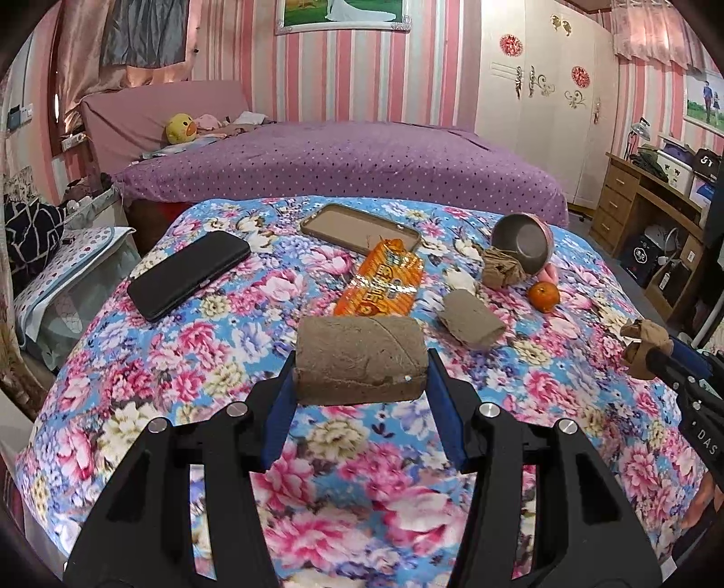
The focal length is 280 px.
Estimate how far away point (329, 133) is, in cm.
135.2
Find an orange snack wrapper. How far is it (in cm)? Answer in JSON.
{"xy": [383, 285], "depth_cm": 28.0}
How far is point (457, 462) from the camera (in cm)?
6.2
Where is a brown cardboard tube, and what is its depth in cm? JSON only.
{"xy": [360, 364], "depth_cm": 10.5}
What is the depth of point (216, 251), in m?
0.300
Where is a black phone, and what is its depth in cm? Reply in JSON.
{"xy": [188, 272], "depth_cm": 26.6}
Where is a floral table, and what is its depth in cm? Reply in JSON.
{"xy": [181, 362], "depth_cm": 19.4}
